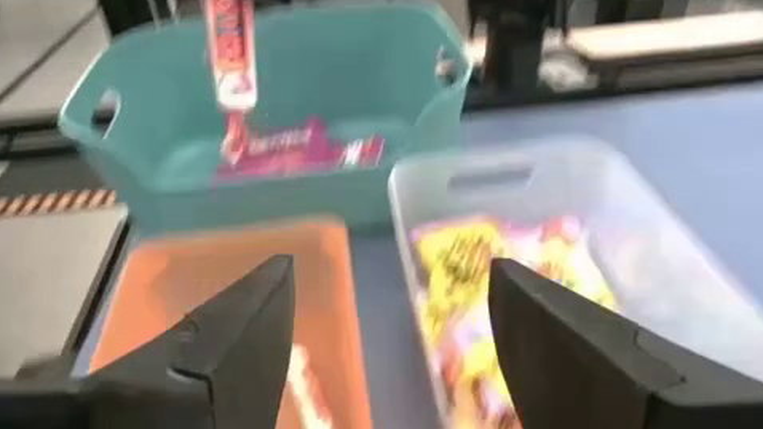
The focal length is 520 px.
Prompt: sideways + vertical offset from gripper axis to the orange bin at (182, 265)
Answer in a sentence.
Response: Shift 110 mm left and 97 mm down.

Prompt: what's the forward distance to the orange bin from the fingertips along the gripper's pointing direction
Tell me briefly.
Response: Roughly 176 mm ahead of the tips.

